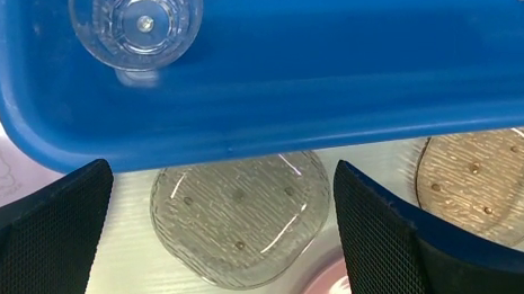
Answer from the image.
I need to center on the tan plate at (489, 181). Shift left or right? right
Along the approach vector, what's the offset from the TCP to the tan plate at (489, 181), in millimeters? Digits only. 143
